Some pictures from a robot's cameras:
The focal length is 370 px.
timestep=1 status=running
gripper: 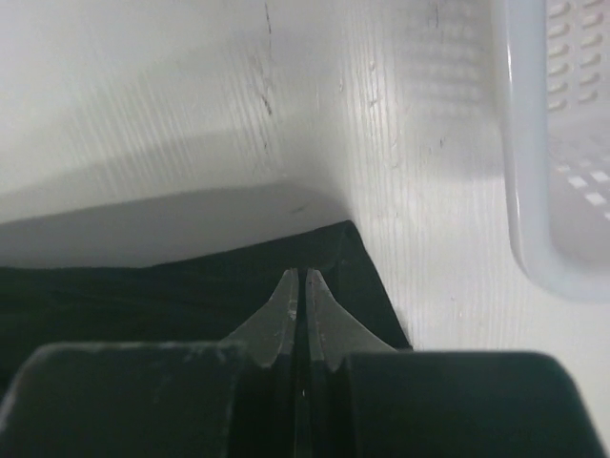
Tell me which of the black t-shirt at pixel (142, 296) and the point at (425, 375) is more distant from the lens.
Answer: the black t-shirt at pixel (142, 296)
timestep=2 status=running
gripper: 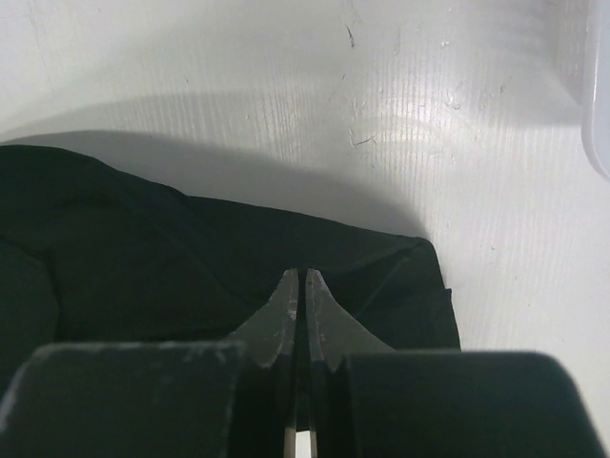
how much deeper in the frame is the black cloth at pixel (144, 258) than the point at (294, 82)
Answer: 2.5 inches
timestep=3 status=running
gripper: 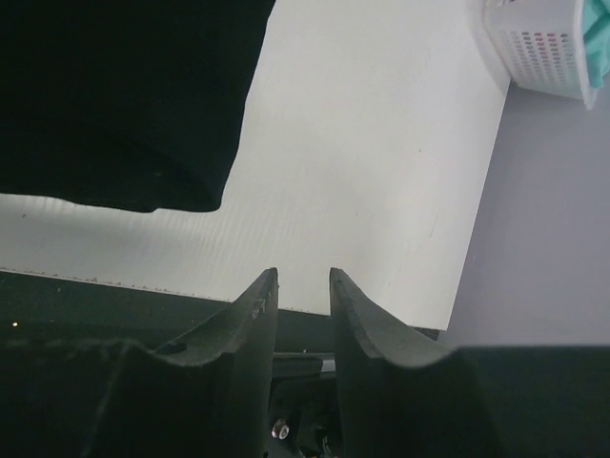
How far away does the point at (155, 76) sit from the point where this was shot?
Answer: 6.9 inches
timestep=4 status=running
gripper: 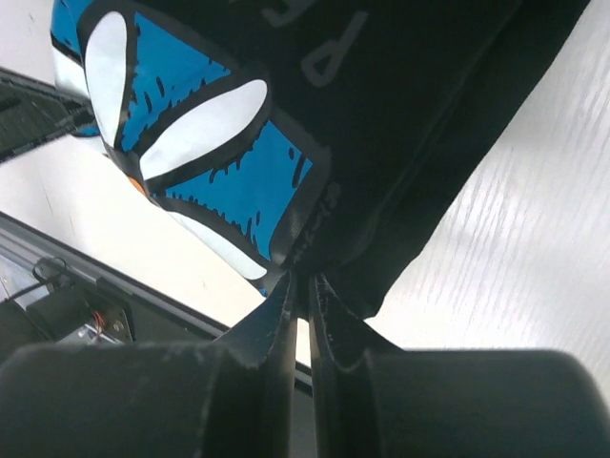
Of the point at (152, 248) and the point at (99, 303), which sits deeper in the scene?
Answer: the point at (99, 303)
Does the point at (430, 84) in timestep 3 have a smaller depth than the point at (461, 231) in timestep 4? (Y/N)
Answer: N
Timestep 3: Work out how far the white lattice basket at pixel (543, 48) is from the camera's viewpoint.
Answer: 16.4 inches
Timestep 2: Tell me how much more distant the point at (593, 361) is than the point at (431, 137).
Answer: 2.5 inches
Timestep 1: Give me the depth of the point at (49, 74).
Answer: 8.3 inches
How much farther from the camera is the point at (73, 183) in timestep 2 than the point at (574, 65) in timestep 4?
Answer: 5.4 inches
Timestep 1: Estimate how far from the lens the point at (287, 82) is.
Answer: 8.2 inches
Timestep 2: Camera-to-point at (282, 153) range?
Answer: 10.8 inches
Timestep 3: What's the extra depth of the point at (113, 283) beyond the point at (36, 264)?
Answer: 1.0 inches
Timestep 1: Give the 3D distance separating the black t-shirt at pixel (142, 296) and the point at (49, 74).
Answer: 6.1 inches
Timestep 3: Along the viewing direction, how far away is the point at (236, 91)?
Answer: 8.5 inches
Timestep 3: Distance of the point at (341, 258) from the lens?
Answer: 13.4 inches
